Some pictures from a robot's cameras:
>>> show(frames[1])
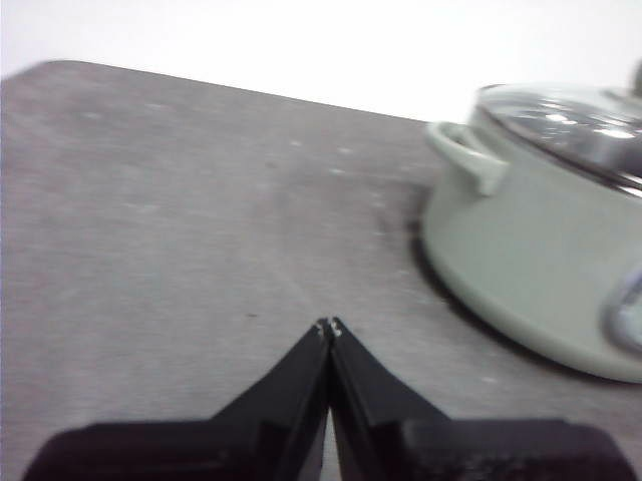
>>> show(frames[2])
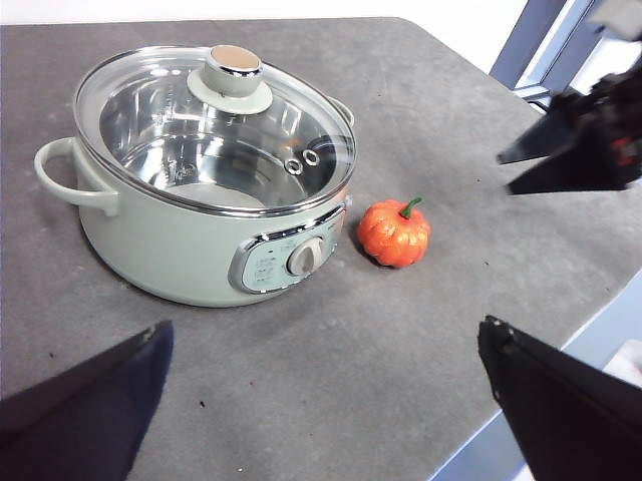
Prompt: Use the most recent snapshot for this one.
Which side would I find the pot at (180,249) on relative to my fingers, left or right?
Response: From what I can see, left.

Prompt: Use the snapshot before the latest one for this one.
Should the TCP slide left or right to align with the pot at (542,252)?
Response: Right, as far as I can tell.

